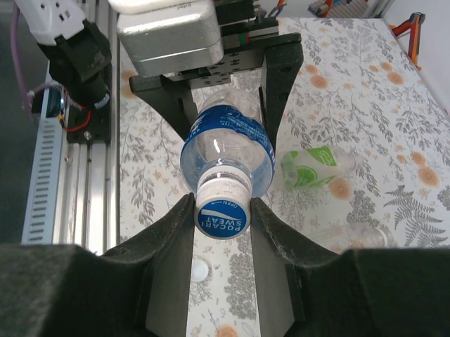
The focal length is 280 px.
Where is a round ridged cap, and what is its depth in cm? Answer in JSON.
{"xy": [223, 214], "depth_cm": 13.6}
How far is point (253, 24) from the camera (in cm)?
16.6
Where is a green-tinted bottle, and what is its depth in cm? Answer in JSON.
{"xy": [309, 168], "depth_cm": 44.2}
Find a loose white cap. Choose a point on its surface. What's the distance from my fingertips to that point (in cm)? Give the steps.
Where the fingertips would meet: pixel (223, 202), depth ≈ 14.9 cm
Loose white cap: pixel (200, 269), depth ≈ 40.2 cm
Forward = object depth - fingertip depth = 40.2 - 14.9 = 25.3 cm
Right of the fingertips ≈ -3.6 cm
Down from the fingertips ≈ 12.9 cm
Straight-line distance = √(forward² + right² + down²) = √(25.3² + (-3.6)² + 12.9²) = 28.6 cm
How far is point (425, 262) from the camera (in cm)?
3.3
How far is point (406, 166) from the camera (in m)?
0.541
